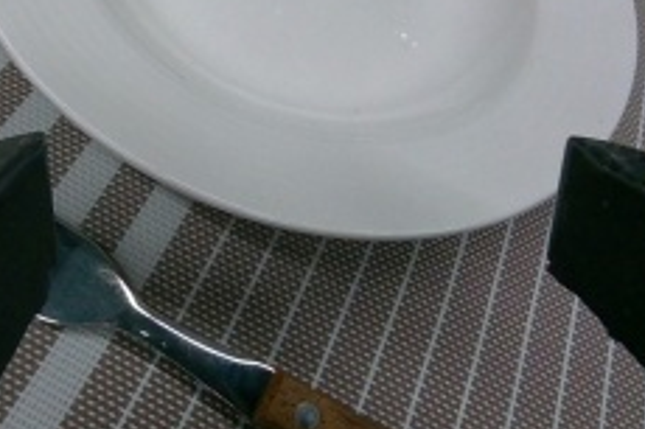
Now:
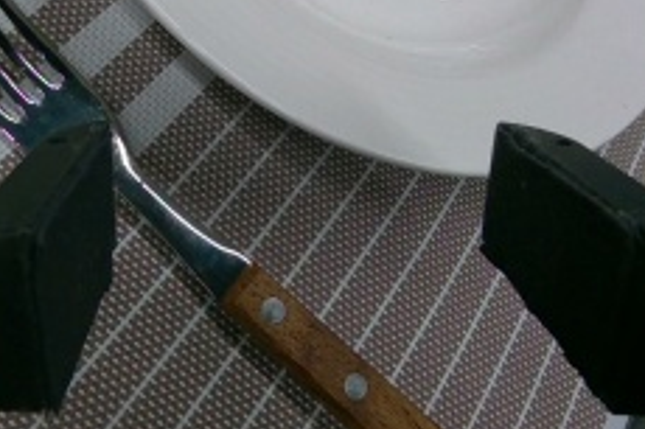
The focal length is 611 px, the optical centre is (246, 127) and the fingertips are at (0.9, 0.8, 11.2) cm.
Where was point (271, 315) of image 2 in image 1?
[306, 421]
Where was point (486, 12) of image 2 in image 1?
[446, 61]
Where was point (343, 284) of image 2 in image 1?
[374, 368]
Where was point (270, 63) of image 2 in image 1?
[242, 173]
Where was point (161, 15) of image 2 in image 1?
[125, 155]
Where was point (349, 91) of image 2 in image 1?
[327, 178]
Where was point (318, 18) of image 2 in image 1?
[284, 112]
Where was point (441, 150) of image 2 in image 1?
[434, 212]
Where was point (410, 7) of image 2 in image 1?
[373, 76]
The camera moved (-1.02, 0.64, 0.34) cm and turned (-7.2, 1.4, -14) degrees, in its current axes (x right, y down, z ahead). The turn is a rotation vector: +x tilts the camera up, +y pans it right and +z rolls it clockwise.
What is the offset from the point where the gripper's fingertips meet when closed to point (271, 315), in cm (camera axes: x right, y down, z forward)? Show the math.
In image 1: (306, 421)
Lens distortion: small
Without the rotation = (306, 421) rotated by (7.2, -1.4, 14) degrees = (228, 335)
Parallax in x = 228 - 271 = -43 px
Pixels from centre = 228 - 246 = -18 px
Depth = (focal length * move right - pixels from centre * move ahead) / parallax = (611 * (-1.02) - (-18) * 0.34) / (-43) = (-623.22 - (-6.12)) / (-43) = -617.1 / (-43) = 14.4 cm
Right of the camera = (x - centre x) * depth / focal length = (271 - 246) * 14.4 / 611 = 0.6 cm
Down from the camera = (y - centre y) * depth / focal length = (315 - 127) * 14.4 / 611 = 4.4 cm
Offset = (right, down, depth) - fingertips = (0.6, 4.4, 14.4) - (0.9, 0.8, 11.2) = (-0.3, 3.6, 3.2) cm
Between the fingers? no
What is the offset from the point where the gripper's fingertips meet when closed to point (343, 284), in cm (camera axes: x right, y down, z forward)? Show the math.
In image 1: (374, 368)
Lens distortion: small
Without the rotation = (374, 368) rotated by (7.2, -1.4, 14) degrees = (303, 304)
Parallax in x = 303 - 343 = -40 px
Pixels from centre = 303 - 246 = 57 px
Depth = (focal length * move right - pixels from centre * move ahead) / parallax = (611 * (-1.02) - 57 * 0.34) / (-40) = (-623.22 - 19.38) / (-40) = -642.6 / (-40) = 16.1 cm
Right of the camera = (x - centre x) * depth / focal length = (343 - 246) * 16.1 / 611 = 2.6 cm
Down from the camera = (y - centre y) * depth / focal length = (284 - 127) * 16.1 / 611 = 4.1 cm
Offset = (right, down, depth) - fingertips = (2.6, 4.1, 16.1) - (0.9, 0.8, 11.2) = (1.7, 3.3, 4.9) cm
Between the fingers? no
